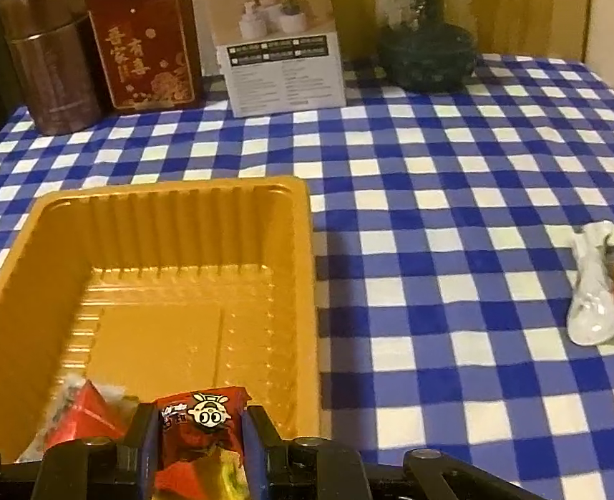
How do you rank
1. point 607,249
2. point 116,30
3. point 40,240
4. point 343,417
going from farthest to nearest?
point 116,30
point 607,249
point 40,240
point 343,417

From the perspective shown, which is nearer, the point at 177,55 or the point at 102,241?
the point at 102,241

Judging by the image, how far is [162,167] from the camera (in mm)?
535

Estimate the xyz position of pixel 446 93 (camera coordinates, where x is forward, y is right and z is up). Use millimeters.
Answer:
(619, 175, 188)

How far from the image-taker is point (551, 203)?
17.81 inches

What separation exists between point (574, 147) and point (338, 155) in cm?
26.2

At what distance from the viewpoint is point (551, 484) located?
26.2cm

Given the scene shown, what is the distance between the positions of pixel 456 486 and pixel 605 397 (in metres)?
0.282

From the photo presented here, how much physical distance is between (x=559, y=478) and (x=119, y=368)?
292mm

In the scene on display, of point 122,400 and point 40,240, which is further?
point 40,240

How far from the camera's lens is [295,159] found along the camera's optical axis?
52.8cm

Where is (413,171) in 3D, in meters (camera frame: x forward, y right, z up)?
(0.499, 0.102, 0.074)

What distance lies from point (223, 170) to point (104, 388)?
278 mm

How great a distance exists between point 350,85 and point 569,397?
1.520 feet

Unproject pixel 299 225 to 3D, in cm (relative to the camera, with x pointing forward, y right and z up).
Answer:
(35.6, -0.5, 1.6)

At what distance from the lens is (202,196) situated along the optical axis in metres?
0.394

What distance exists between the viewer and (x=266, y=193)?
1.296ft

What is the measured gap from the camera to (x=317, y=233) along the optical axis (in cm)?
43.8

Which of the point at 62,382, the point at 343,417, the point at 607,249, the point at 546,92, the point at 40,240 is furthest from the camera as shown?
the point at 546,92

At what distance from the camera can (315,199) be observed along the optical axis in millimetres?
475

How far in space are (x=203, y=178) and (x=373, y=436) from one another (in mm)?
316

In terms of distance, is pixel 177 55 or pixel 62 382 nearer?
pixel 62 382

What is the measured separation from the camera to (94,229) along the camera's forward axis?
1.315ft
